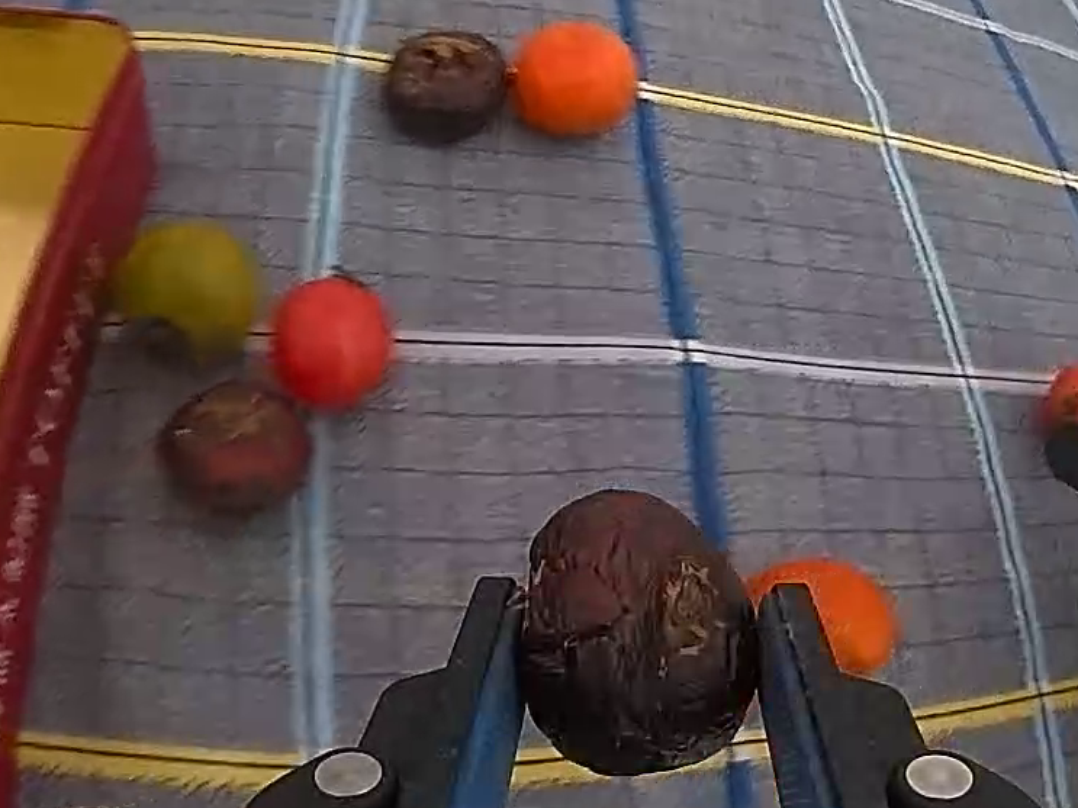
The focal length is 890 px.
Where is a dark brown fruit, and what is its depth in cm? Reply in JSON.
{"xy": [639, 650], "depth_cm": 10.3}
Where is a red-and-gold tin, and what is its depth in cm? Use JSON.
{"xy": [26, 437], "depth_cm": 15.8}
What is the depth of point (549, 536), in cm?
11.5
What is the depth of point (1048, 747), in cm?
22.9
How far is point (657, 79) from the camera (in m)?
0.314
